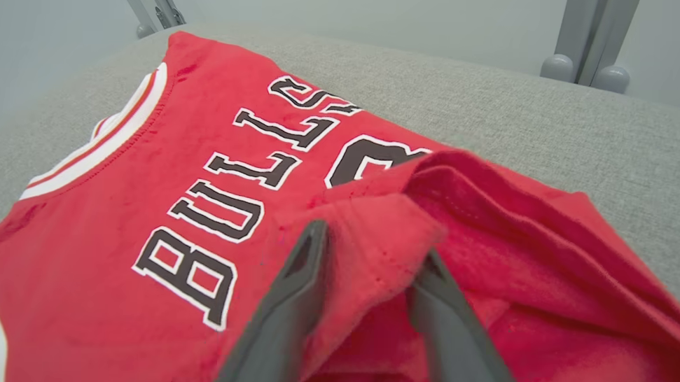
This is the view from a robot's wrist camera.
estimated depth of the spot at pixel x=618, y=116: 8.2 in.
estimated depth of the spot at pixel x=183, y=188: 7.9 in.
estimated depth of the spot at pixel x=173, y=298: 6.1 in.
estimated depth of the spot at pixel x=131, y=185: 8.1 in.
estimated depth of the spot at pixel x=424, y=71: 10.9 in.
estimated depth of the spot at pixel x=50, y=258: 7.3 in.
